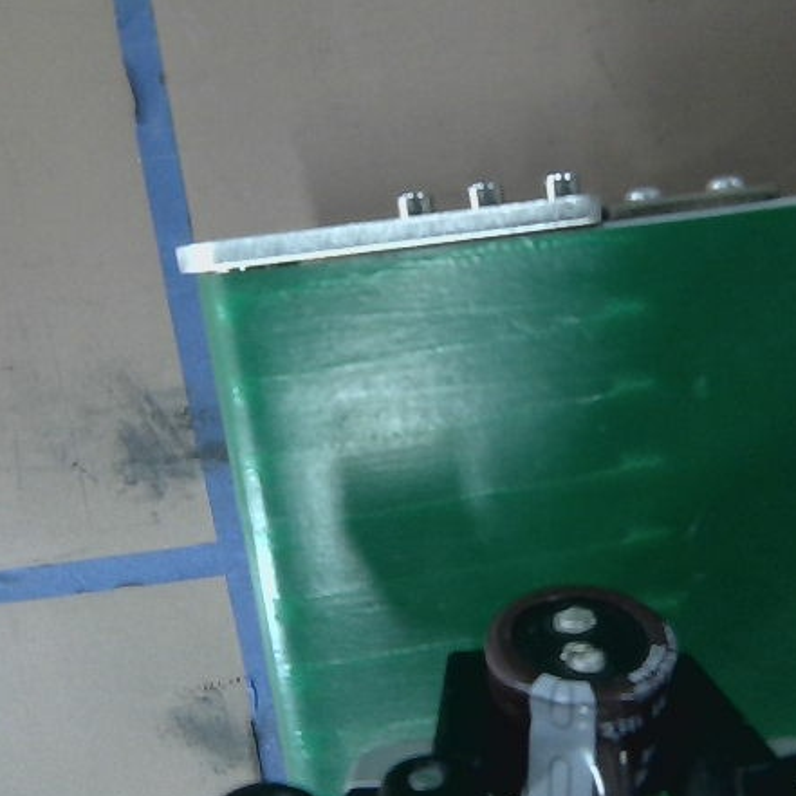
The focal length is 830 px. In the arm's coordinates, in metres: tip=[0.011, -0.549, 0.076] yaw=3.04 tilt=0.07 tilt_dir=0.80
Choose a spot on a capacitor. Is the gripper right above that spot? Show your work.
Capacitor: at (582, 657)
Spot straight below the gripper: (573, 703)
Error right in the image ≈ 0.001 m
Error up in the image ≈ 0.022 m
Image right, in the arm's axes = (cos(yaw), sin(yaw)) = (cos(3.04), sin(3.04)) = (-0.995, 0.101)
Image up, in the arm's axes = (-sin(yaw), cos(yaw)) = (-0.101, -0.995)
Move = error right × image right + error up × image up = 0.001 × (-0.995, 0.101) + 0.022 × (-0.101, -0.995) = (-0.003, -0.022) m
New position = tip + move = (0.011, -0.549) + (-0.003, -0.022) = (0.008, -0.571) m
Length of the move = √((-0.003)² + (-0.022)²) = 0.022 m
Lined up (within 0.02 m)? 0.022 ≥ 0.02, so no
